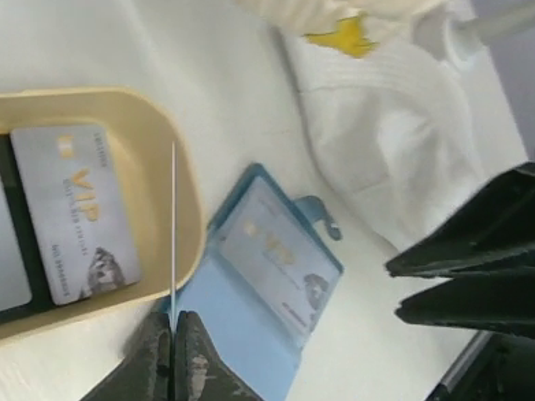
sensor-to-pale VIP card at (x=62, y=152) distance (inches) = 11.5
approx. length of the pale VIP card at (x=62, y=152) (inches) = 3.4
